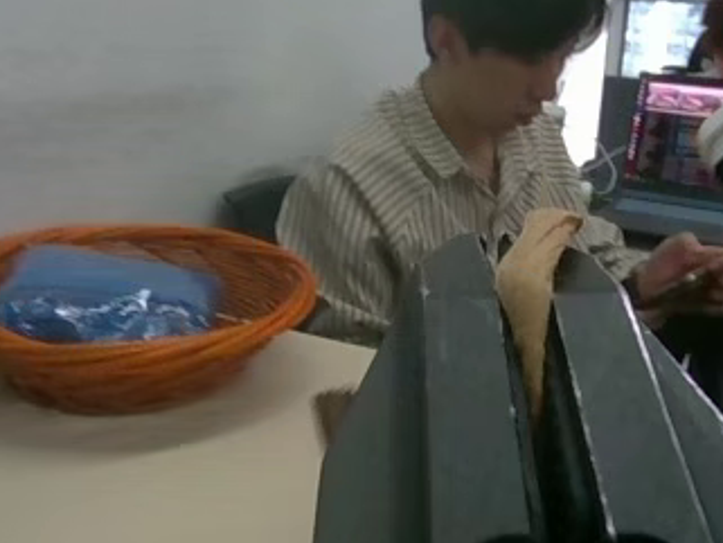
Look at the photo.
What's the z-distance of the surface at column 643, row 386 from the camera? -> 3 inches
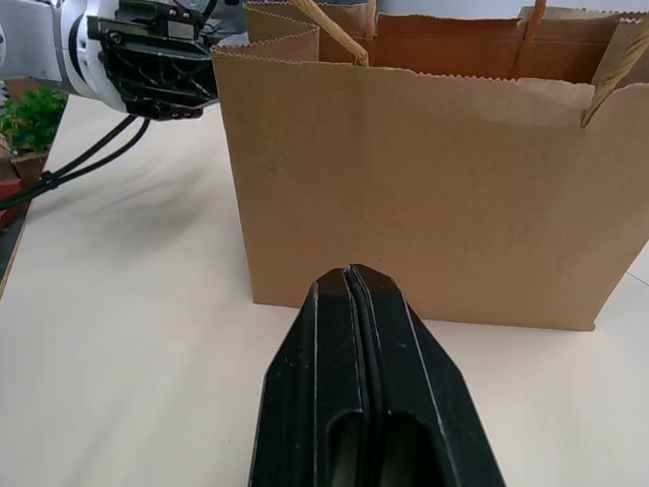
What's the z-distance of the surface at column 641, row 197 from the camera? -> 7 inches
